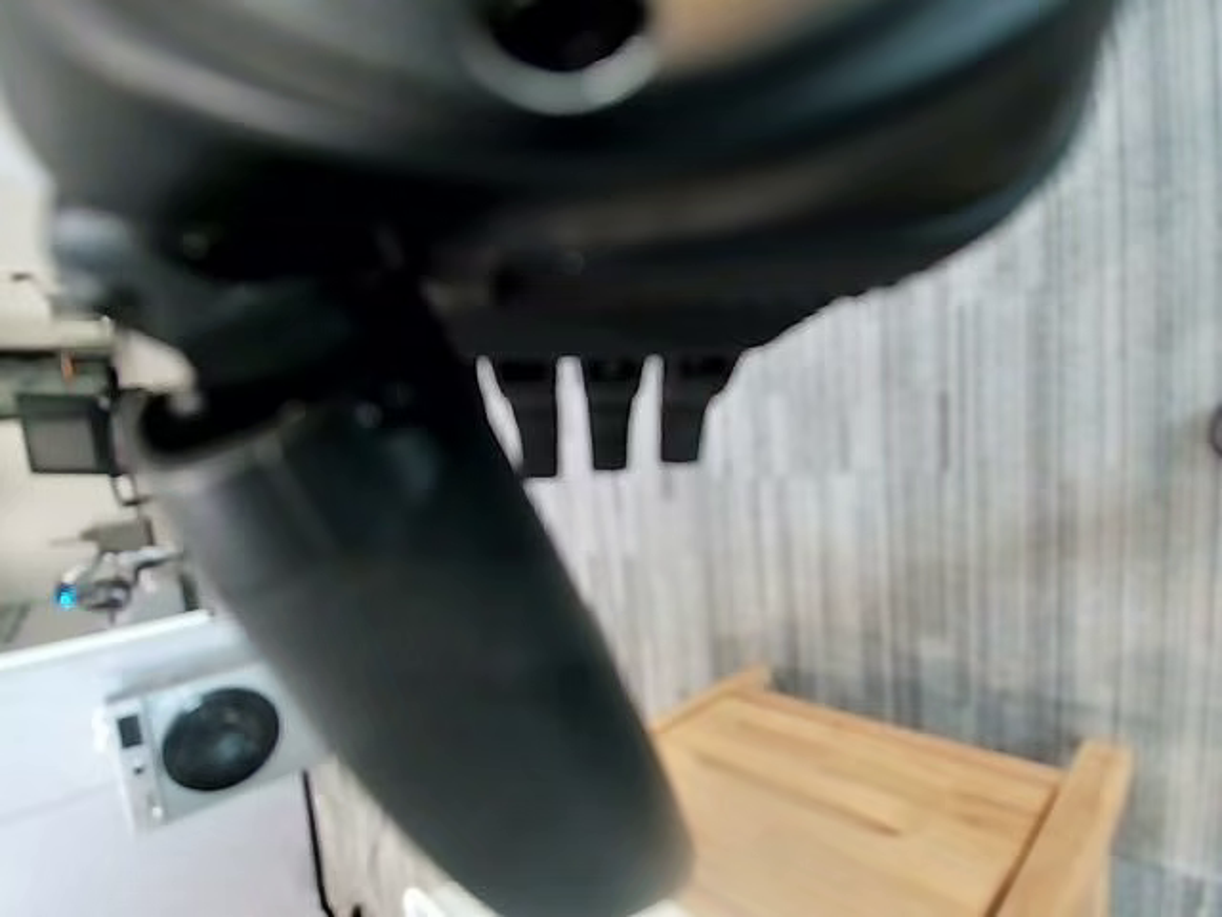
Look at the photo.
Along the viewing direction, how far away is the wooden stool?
It's roughly 21.0 in from the lens.
